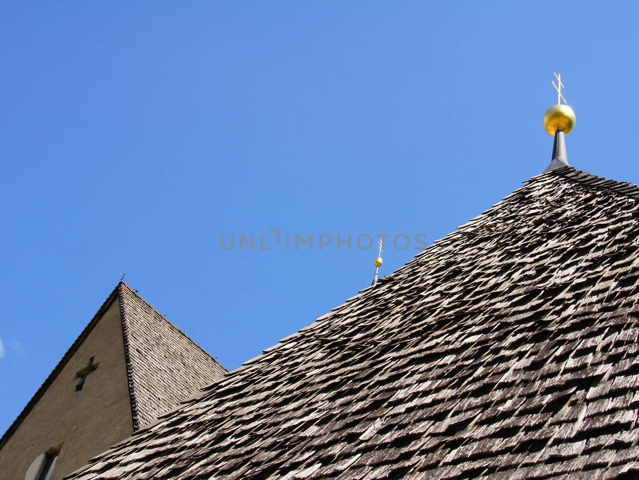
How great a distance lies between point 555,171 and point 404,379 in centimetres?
435

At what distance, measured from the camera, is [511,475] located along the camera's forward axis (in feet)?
10.4

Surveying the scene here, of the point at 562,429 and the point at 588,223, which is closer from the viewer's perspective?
the point at 562,429

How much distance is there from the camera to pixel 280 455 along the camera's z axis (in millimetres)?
4579

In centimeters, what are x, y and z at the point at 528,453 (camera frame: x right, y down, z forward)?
(86, 88, 326)

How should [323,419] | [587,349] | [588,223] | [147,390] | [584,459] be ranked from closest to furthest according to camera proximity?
[584,459] → [587,349] → [323,419] → [588,223] → [147,390]

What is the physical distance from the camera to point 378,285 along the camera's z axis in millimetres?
7455

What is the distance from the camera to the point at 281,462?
176 inches

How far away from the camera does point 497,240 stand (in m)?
6.76

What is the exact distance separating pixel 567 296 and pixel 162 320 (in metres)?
11.3

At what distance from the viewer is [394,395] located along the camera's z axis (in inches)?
179

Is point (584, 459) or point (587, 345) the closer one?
point (584, 459)

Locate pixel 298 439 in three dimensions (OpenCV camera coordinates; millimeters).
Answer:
(-123, 1171, 4676)

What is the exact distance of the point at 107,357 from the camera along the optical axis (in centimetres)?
1293

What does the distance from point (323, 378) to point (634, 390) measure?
2594 mm

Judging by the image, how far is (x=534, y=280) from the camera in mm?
5257

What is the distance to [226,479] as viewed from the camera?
461 cm

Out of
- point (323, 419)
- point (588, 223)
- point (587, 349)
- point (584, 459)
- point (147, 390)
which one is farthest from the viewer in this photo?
point (147, 390)

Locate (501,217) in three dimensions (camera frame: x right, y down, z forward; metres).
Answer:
(1.71, -0.22, 7.48)

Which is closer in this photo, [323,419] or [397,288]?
[323,419]

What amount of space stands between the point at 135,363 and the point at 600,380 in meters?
9.89

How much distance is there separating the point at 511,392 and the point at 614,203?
2.98 meters

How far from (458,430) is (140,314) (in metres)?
11.3
